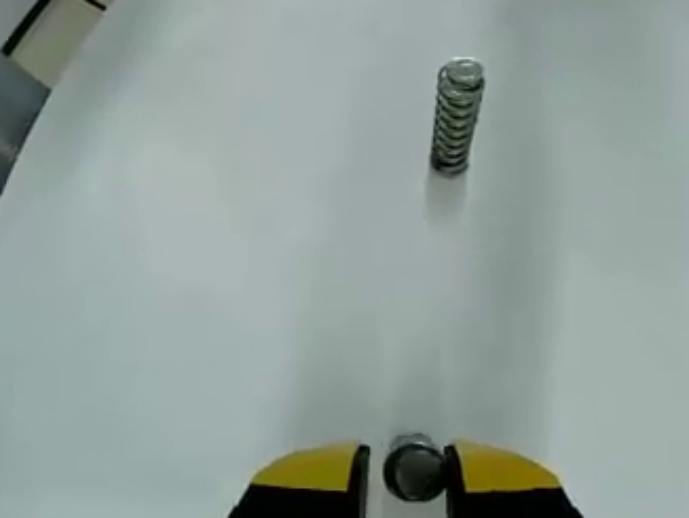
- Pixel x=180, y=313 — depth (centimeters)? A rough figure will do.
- approximately 17 centimetres
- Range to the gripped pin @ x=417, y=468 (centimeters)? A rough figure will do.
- approximately 11 centimetres
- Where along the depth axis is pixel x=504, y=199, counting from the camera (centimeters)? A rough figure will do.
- approximately 18 centimetres
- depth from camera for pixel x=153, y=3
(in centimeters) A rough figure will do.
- approximately 26 centimetres
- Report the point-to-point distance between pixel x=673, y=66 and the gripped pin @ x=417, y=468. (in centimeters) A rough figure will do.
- approximately 26 centimetres
